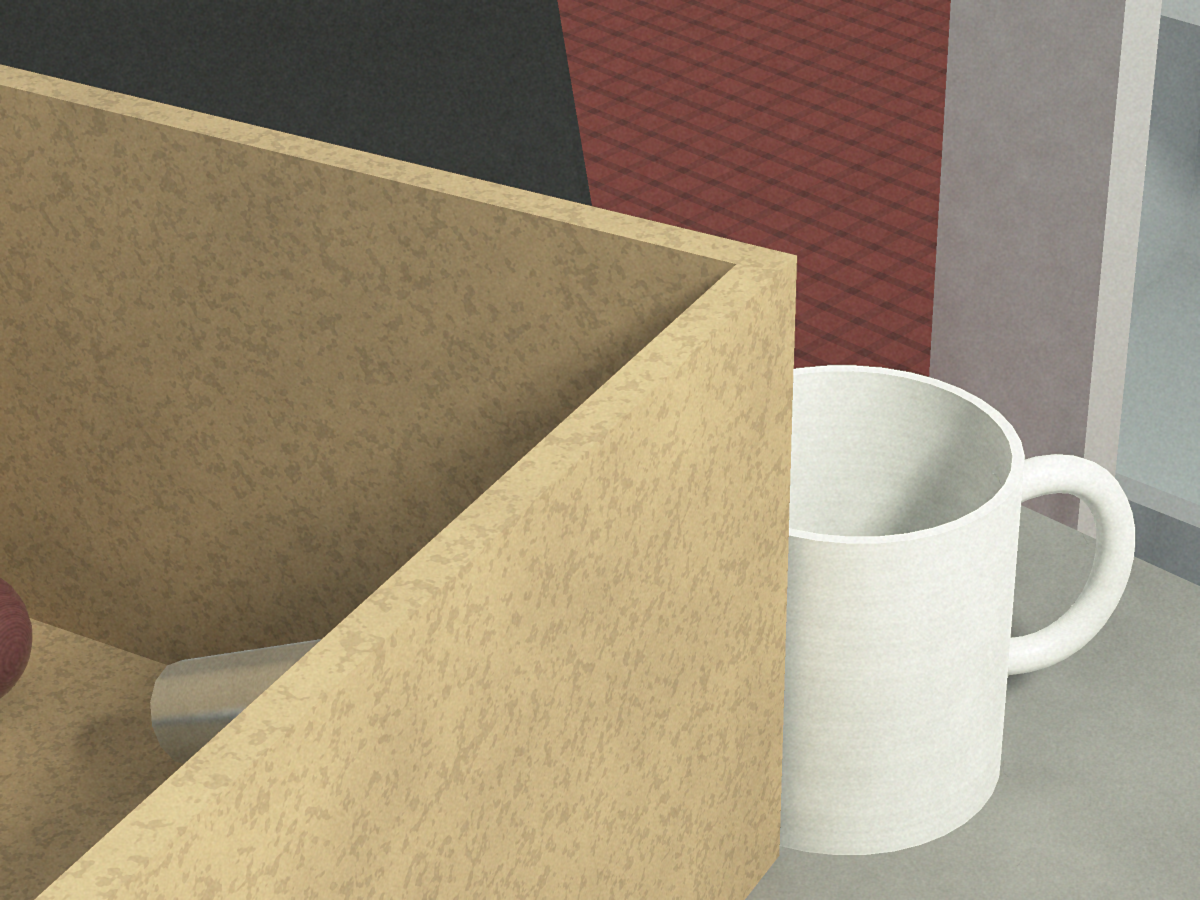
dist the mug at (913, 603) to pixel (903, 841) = 7.3 cm
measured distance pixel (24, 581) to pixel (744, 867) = 23.2 cm
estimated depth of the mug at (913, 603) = 68.3 cm
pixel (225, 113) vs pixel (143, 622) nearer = pixel (143, 622)
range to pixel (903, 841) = 72.1 cm
